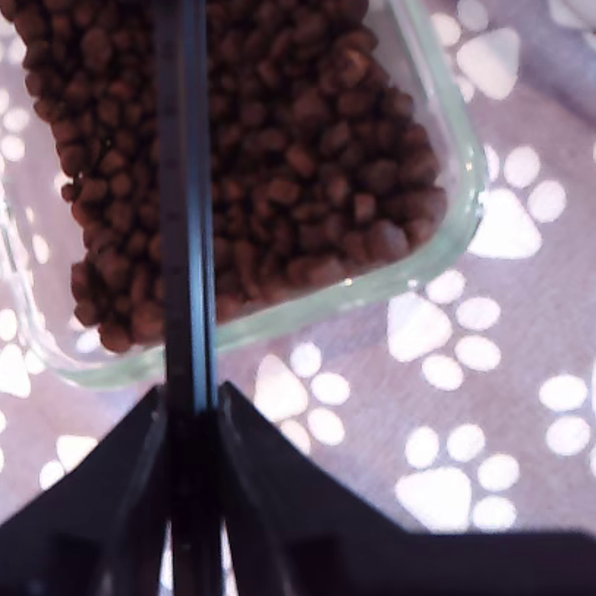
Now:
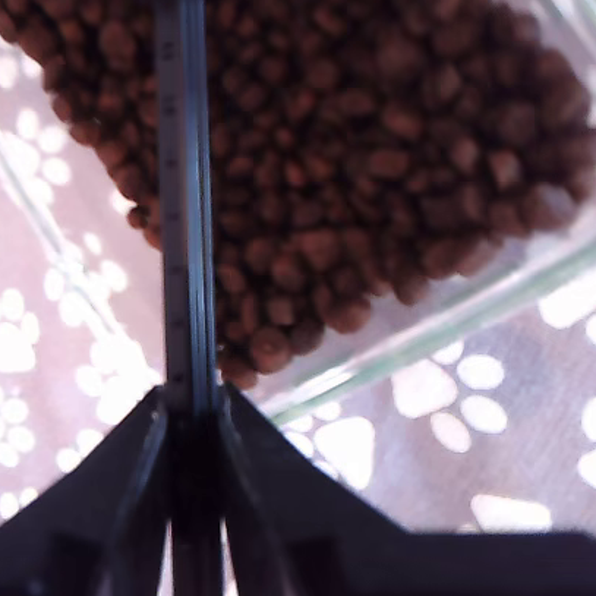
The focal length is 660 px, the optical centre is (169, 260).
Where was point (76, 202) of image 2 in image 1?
[23, 178]
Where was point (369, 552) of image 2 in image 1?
on the gripper
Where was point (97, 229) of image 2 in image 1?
[34, 204]
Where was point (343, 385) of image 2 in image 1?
hidden
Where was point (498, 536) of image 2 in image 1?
on the gripper
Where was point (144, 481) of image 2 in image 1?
on the gripper
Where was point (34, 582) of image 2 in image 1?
on the gripper
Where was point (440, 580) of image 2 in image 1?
on the gripper
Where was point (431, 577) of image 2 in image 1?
on the gripper
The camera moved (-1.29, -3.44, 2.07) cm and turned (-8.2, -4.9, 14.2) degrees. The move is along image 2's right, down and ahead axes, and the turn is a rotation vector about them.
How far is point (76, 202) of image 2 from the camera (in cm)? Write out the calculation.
Match in image 1: (23, 178)
Lens distortion: small
With the camera's turn undone = (23, 178) rotated by (8.2, 4.9, -14.2) degrees = (51, 115)
Shift in y = 115 - 202 = -87 px
Pixels from centre = 115 - 260 = -145 px
Depth = (focal length * move down - pixels from centre * move ahead) / shift = (660 * (-3.44) - (-145) * 2.07) / (-87) = (-2270.4 - (-300.15)) / (-87) = -1970.25 / (-87) = 22.6 cm
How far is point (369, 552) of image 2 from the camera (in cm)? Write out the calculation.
Match in image 1: it moves with the camera, so can't triangulate
Estimated depth: about 5.6 cm
